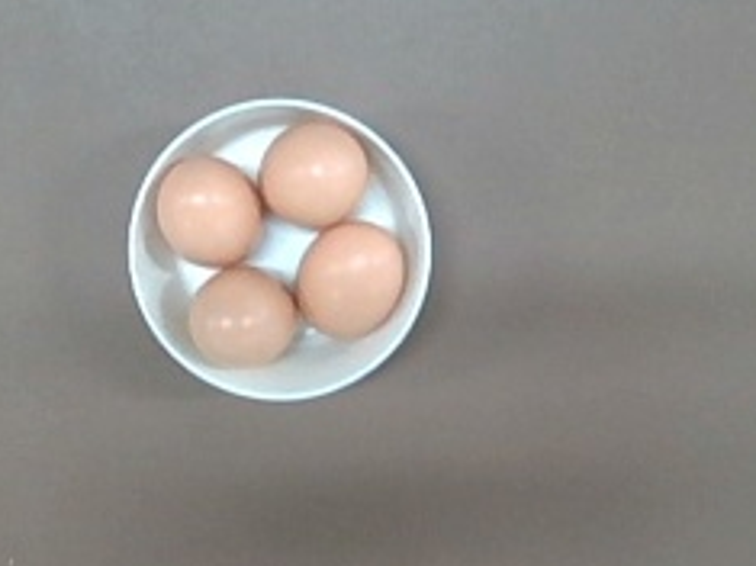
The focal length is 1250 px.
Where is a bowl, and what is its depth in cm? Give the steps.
Pixel: (326, 365)
Endpoints: (130, 250), (429, 250)
Span in the image = 429 - 130 = 299 px
Real span ≈ 11.9 cm
Depth = focal length · real span / span in the image = 1250 · 11.9 / 299 = 49.7 cm
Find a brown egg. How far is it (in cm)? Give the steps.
Pixel: (355, 268)
Endpoints: (332, 335), (369, 226)
Span in the image = √((369 - 332)² + (335 - 226)²) = 115 px
Real span ≈ 4.6 cm
Depth = focal length · real span / span in the image = 1250 · 4.6 / 115 = 50.0 cm
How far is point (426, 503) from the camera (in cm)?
55.8
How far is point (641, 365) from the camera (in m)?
0.537
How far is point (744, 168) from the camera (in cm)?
51.5
